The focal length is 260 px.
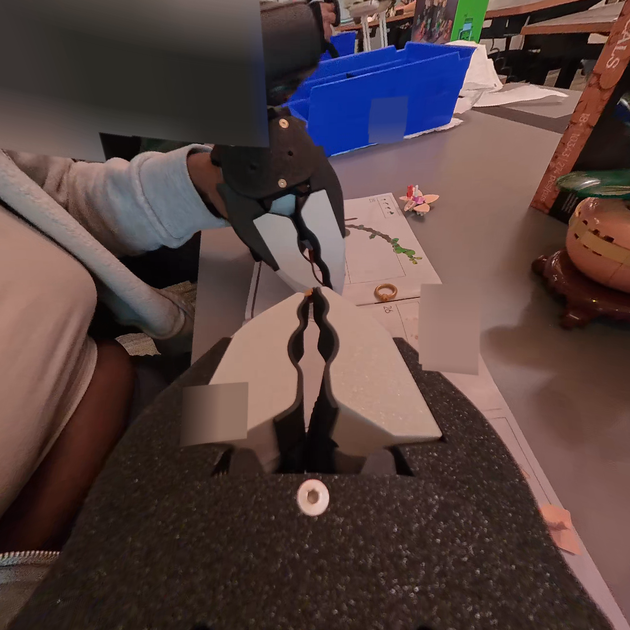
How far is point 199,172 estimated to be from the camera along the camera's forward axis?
237 mm

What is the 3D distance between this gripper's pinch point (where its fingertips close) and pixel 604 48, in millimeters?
299

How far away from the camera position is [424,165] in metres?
0.403

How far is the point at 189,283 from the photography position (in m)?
0.386

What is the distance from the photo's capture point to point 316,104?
0.410 m

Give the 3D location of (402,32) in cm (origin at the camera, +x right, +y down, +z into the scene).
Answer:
(107.3, -345.3, 323.2)

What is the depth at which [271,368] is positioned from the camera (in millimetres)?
82

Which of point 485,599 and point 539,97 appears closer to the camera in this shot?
point 485,599

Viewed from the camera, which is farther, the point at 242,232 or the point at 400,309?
the point at 400,309

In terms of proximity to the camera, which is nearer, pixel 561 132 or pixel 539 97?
pixel 561 132

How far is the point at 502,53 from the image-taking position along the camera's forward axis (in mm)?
1907

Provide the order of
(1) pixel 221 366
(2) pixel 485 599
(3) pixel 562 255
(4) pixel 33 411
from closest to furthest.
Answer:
(2) pixel 485 599 → (1) pixel 221 366 → (4) pixel 33 411 → (3) pixel 562 255

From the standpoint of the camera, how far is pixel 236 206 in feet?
0.634

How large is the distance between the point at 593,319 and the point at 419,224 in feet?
0.572

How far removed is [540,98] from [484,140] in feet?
0.720

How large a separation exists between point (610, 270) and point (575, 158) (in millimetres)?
153

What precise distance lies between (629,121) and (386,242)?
6.89 inches

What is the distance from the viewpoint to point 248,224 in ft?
0.645

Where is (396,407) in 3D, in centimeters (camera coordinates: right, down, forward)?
(2.2, 2.5, 7.1)

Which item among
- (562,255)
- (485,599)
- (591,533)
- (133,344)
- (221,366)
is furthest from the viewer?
(133,344)

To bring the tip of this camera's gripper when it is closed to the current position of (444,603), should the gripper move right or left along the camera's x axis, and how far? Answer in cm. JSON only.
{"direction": "right", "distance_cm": 2.0}

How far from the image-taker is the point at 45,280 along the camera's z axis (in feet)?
0.687

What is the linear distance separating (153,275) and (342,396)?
379 mm

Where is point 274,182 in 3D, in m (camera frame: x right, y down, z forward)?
(-0.030, -0.098, 0.195)

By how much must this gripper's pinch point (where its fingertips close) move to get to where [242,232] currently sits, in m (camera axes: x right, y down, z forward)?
(-0.052, -0.051, 0.053)

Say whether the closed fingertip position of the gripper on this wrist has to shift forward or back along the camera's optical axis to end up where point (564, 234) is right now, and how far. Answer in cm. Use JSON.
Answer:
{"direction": "forward", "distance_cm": 11.1}
